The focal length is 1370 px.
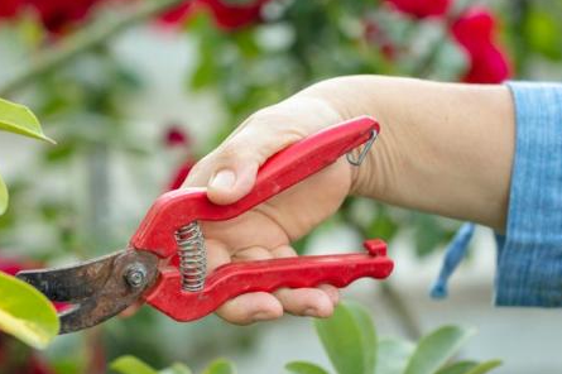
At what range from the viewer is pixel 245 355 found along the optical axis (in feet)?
6.65

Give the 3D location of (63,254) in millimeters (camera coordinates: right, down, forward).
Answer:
(-253, 79, 1583)

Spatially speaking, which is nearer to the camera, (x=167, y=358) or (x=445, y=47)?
(x=445, y=47)

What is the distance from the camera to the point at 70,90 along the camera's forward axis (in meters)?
1.85

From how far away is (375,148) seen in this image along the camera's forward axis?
884 mm

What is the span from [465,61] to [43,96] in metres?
0.69

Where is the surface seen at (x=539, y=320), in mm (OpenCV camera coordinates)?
(442, 228, 2355)

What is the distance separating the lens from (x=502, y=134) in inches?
35.2

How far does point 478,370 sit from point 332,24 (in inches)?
26.1

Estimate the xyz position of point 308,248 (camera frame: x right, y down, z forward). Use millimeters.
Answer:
(30, 67, 1506)

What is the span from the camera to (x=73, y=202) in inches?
73.8

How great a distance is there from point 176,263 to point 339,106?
0.15 metres

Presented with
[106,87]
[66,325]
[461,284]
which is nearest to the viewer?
[66,325]

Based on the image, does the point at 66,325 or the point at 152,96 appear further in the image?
the point at 152,96

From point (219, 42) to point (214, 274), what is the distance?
91 cm

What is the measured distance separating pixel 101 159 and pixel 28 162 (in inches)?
15.7

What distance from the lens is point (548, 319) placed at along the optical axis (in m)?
2.36

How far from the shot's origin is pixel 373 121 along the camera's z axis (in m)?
0.81

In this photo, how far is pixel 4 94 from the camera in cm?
144

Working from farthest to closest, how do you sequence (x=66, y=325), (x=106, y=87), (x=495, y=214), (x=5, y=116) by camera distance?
(x=106, y=87), (x=495, y=214), (x=66, y=325), (x=5, y=116)

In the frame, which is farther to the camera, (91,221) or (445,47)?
(91,221)

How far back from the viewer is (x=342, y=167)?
0.87m

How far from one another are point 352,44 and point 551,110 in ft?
1.96
